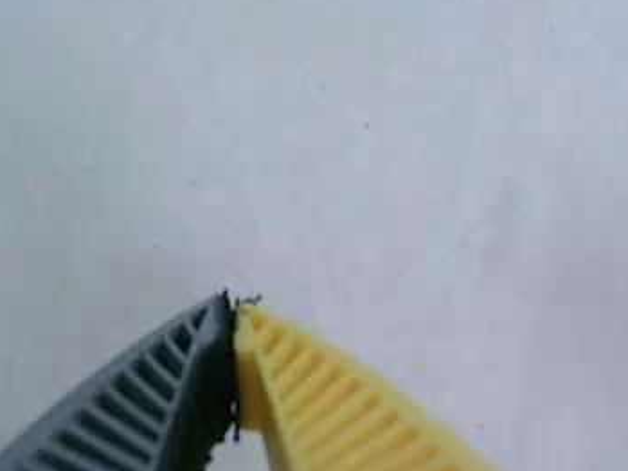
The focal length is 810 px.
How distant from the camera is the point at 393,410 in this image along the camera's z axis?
10.5 cm

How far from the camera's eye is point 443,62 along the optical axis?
22.8 centimetres

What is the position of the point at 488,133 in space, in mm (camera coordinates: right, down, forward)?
(46, -27, 215)

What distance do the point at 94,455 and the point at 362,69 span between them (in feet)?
0.518

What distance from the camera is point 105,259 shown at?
0.210m

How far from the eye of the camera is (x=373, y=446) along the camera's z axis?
100 mm

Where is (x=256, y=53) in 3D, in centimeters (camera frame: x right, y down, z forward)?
(-1.7, -5.4, 23.7)

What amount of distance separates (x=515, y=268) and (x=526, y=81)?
0.057 meters

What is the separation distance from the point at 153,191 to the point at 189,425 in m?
0.120

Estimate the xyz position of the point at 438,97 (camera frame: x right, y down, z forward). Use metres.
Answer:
(0.034, -0.038, 0.222)

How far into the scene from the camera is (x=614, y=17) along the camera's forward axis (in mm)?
228

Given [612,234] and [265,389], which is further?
[612,234]

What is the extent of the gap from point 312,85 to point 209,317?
11.8 centimetres

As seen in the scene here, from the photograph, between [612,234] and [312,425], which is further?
[612,234]

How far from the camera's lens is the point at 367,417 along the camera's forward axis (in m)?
0.105

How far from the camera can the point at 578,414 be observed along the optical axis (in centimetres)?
17.8

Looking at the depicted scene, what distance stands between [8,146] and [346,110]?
9.8 centimetres

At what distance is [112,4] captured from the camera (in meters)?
0.253

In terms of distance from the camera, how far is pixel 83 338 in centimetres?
20.0

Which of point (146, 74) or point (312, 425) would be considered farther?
point (146, 74)

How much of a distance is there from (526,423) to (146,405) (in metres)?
0.100
